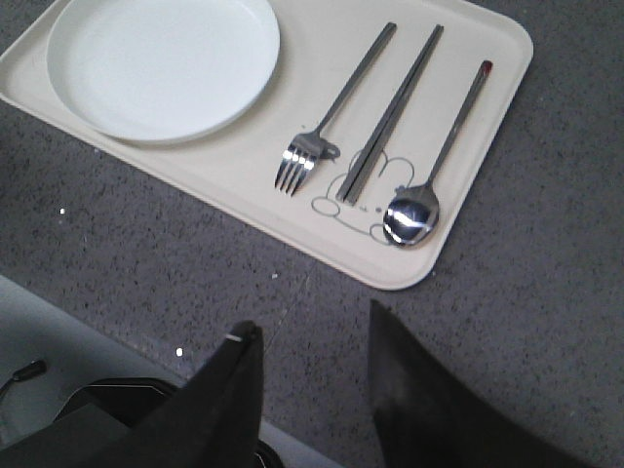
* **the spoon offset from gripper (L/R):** 2.7 inches right
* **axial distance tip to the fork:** 10.4 inches
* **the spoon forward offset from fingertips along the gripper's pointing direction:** 8.6 inches
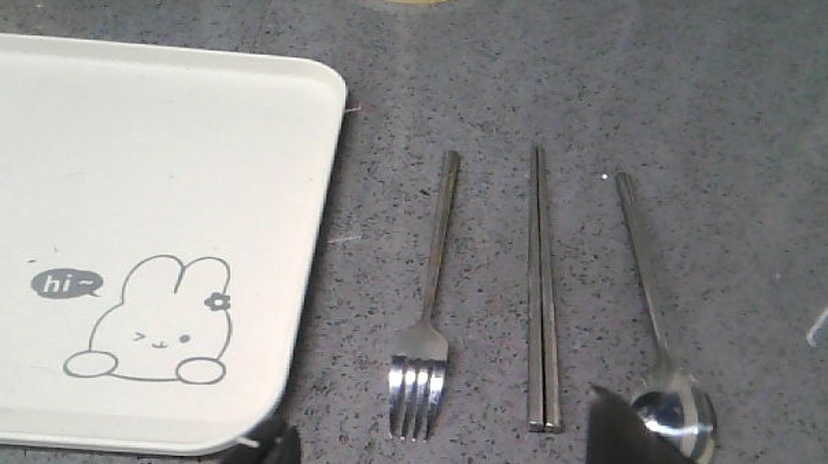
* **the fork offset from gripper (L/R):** 0.4 inches left
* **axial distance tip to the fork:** 6.9 inches
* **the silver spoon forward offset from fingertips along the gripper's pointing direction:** 6.3 inches
